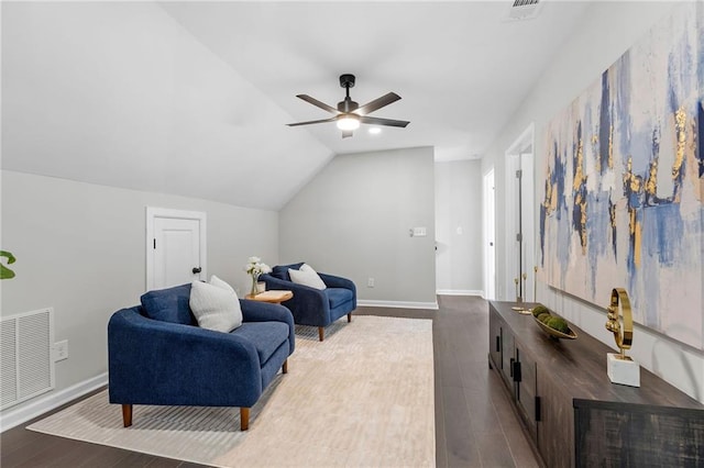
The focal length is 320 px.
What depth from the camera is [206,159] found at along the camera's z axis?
340 centimetres

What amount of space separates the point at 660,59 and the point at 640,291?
989 mm

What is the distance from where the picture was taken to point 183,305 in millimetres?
2395

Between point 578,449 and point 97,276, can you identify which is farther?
point 97,276

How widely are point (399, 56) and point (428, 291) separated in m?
3.65

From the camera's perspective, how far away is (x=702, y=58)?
1.15 metres

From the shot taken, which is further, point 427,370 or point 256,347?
point 427,370

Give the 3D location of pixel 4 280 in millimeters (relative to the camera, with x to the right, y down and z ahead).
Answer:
(-2181, 294, 2033)

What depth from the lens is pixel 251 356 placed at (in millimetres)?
1916

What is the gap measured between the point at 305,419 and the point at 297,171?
149 inches

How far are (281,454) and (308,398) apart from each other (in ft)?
1.98

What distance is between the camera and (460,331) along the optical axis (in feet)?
13.1

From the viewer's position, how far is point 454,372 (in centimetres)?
279

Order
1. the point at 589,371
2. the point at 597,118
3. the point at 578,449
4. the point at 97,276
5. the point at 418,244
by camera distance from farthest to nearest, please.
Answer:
the point at 418,244, the point at 97,276, the point at 597,118, the point at 589,371, the point at 578,449

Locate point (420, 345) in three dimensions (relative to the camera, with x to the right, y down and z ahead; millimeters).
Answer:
(735, 1194, 3459)

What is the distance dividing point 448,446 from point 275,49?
2902mm

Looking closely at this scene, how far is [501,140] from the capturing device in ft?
14.5

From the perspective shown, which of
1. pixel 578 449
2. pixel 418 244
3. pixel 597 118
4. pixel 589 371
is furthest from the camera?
pixel 418 244

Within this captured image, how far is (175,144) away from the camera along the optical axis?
2.96 metres

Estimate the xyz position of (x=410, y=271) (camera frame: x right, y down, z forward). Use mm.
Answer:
(968, 624, 5320)

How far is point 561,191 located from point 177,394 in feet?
9.29

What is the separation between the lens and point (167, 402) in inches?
75.8

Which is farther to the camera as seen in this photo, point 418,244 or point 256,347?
point 418,244
